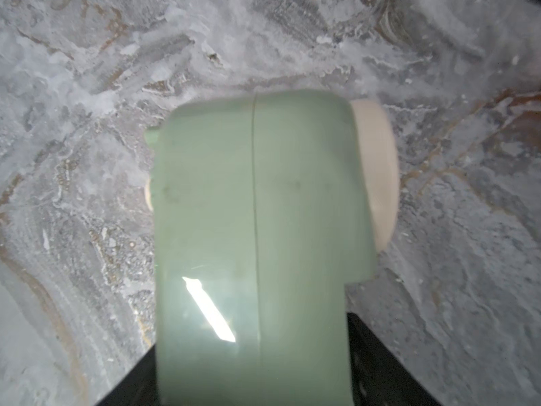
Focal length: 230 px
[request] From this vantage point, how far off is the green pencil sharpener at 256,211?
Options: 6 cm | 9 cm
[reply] 6 cm
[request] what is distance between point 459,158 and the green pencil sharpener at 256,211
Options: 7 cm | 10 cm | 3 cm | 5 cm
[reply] 10 cm
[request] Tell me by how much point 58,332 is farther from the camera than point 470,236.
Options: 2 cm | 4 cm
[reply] 2 cm
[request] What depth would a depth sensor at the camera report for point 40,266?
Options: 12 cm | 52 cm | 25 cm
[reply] 12 cm
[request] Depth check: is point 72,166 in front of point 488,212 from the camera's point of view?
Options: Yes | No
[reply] No
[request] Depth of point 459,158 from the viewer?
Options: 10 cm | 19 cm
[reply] 10 cm
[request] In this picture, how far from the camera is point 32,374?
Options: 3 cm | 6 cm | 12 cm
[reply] 12 cm
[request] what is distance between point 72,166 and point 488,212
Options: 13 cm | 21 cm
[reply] 21 cm
